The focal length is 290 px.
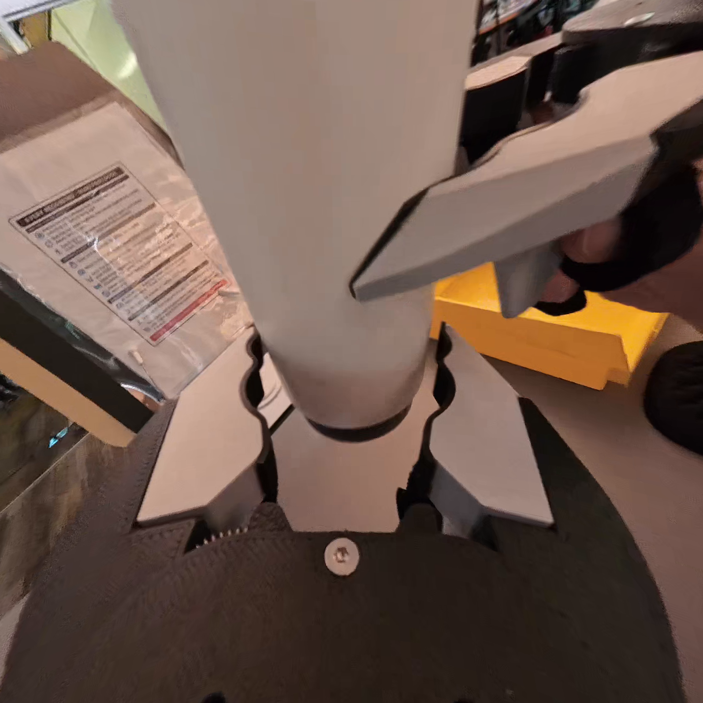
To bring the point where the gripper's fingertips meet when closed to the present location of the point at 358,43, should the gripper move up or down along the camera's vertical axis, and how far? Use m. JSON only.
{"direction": "up", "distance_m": 0.032}

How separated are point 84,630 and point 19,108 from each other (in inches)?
20.33

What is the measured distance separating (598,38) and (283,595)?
0.567 ft

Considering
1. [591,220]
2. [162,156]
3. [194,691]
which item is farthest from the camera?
[162,156]

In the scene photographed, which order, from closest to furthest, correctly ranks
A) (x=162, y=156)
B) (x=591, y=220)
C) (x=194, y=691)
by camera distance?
(x=194, y=691), (x=591, y=220), (x=162, y=156)

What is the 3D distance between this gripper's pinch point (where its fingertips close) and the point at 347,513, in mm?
273

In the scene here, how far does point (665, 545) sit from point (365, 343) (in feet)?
1.019

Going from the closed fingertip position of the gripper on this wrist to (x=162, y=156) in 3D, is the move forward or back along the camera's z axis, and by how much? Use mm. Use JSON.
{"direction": "forward", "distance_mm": 211}

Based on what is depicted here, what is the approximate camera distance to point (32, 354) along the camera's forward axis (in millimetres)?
309

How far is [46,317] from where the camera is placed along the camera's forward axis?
1.027 feet

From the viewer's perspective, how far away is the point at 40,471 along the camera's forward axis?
2198 millimetres

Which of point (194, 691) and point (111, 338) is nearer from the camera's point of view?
point (194, 691)

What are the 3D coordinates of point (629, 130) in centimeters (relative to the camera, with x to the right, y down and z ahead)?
(5.5, -4.4, 5.8)

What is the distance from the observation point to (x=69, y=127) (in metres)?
0.323

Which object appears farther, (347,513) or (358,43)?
(347,513)

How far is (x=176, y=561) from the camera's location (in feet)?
0.165

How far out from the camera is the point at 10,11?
7.468 feet

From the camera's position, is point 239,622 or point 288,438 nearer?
point 239,622

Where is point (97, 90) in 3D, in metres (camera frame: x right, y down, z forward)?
(-0.300, -0.308, 0.349)

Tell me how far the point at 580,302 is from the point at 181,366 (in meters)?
0.402

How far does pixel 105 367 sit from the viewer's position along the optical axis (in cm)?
33.8

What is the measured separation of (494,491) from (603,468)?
300mm

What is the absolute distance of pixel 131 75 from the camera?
3.231 metres

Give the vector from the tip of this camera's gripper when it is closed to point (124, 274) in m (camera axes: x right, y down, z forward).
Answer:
(-0.266, -0.076, 0.193)

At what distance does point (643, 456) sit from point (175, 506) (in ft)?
1.210

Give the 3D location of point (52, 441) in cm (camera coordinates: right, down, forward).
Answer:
(-250.2, 75.2, 246.9)

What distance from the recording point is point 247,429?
0.079 m
